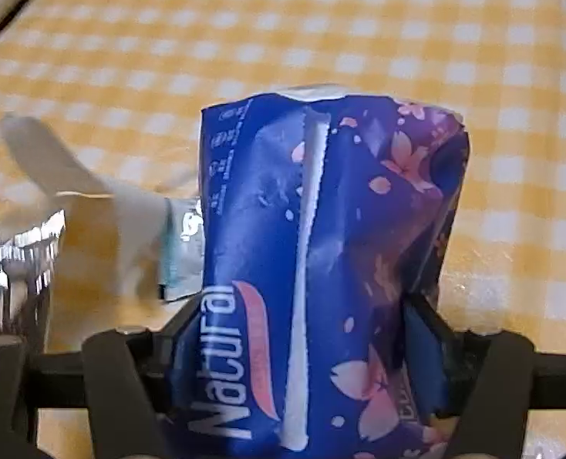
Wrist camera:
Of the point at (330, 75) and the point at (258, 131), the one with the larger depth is the point at (330, 75).
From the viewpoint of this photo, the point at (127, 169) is 0.373 meters away.
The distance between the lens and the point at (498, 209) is 0.297 meters.
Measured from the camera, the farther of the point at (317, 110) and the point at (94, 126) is the point at (94, 126).
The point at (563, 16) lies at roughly 0.355 meters from the camera.
